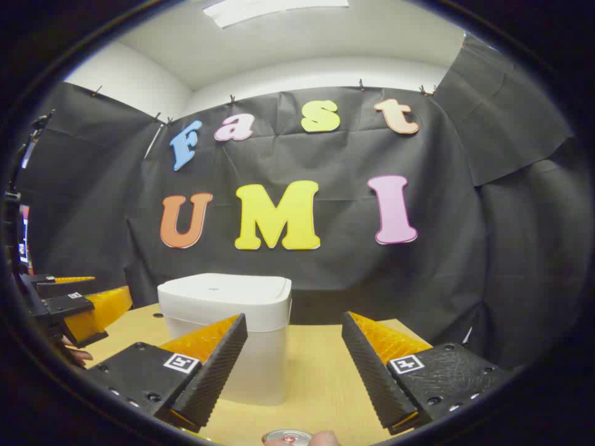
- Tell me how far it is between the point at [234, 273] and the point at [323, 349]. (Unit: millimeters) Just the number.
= 495
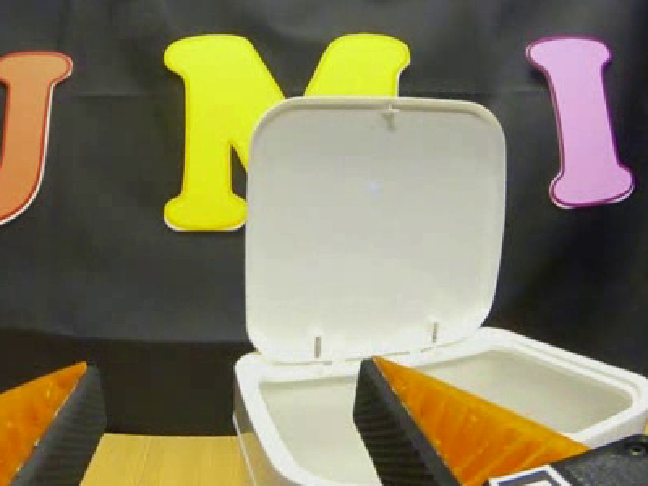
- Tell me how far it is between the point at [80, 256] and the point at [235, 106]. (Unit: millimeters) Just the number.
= 307
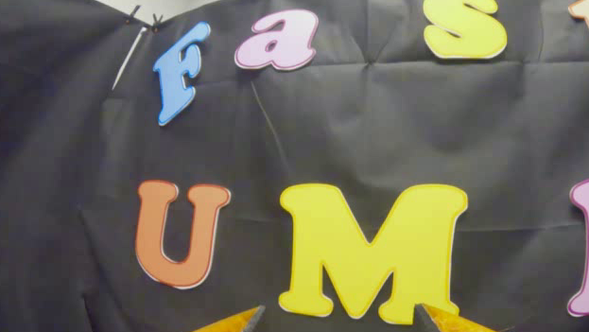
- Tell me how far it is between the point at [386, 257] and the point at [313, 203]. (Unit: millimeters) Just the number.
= 182
